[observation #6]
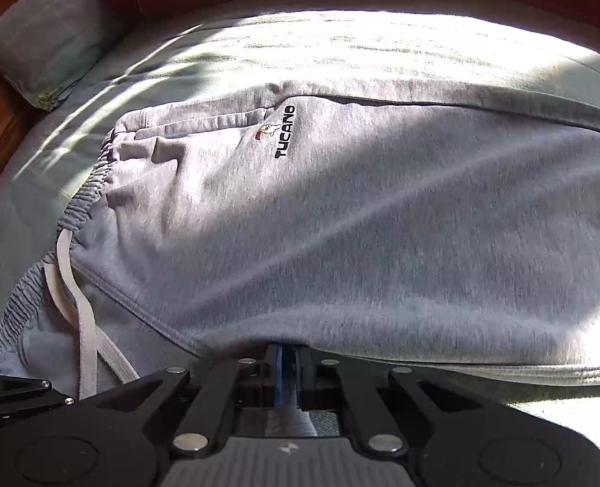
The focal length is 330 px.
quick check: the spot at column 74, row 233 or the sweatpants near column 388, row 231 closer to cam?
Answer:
The sweatpants near column 388, row 231
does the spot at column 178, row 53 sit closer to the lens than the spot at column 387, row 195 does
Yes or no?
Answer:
No
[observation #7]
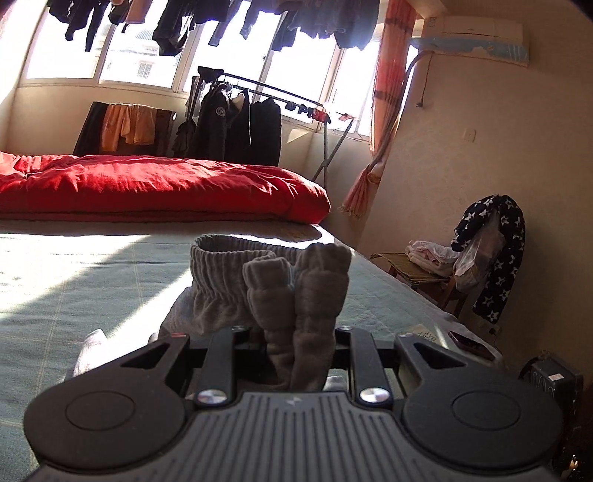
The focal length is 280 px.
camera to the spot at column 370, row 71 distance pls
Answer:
220.5 cm
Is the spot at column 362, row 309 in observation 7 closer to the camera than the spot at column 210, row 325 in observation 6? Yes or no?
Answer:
No
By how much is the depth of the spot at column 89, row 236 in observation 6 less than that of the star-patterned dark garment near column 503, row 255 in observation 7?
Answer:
72.2 cm
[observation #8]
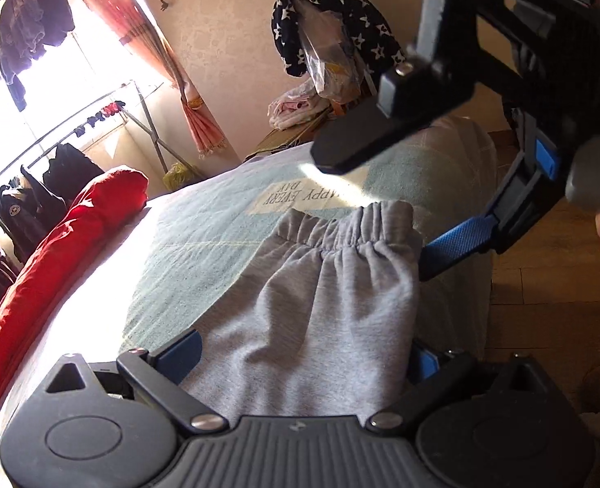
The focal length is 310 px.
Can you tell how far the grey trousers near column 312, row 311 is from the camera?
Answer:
18.0 cm
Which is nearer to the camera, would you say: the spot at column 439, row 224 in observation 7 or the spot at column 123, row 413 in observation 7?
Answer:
The spot at column 123, row 413 in observation 7
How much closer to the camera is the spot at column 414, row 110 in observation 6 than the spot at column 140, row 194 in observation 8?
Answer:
66.4 cm
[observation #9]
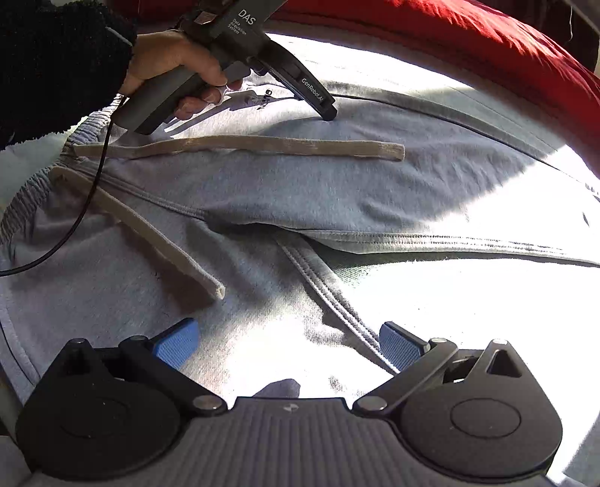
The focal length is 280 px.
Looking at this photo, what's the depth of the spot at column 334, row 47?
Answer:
37.8 cm
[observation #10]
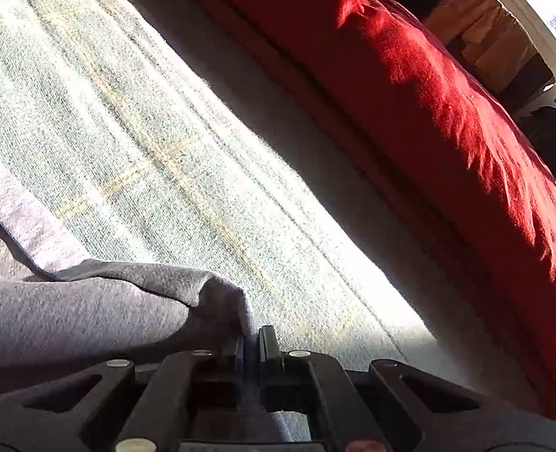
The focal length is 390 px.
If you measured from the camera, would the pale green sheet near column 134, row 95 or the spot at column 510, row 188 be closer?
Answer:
The pale green sheet near column 134, row 95
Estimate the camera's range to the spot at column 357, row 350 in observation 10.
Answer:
24.1 cm
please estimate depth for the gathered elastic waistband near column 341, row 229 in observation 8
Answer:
20.6 cm
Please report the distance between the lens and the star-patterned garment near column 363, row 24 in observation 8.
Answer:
76.6 cm
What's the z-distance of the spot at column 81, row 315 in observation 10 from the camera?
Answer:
12.6 cm
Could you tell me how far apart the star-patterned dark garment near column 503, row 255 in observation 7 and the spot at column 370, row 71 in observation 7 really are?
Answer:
215.5 cm
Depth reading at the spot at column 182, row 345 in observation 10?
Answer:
13.9 cm
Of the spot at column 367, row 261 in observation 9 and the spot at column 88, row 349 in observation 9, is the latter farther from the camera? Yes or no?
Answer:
No
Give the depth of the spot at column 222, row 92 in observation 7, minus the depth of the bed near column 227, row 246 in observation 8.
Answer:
112.6 cm
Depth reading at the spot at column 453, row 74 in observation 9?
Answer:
36.2 cm
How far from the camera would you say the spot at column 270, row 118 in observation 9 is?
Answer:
27.1 cm
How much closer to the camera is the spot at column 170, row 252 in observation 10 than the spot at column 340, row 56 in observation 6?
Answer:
8.3 cm
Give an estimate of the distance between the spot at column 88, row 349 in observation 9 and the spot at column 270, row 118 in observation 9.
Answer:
27.2 cm
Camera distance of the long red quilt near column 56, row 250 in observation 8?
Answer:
64.2 cm
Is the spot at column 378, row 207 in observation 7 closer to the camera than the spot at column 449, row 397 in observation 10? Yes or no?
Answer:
No
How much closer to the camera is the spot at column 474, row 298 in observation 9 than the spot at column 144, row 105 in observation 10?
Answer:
4.8 cm
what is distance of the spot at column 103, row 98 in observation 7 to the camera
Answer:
158.6 cm
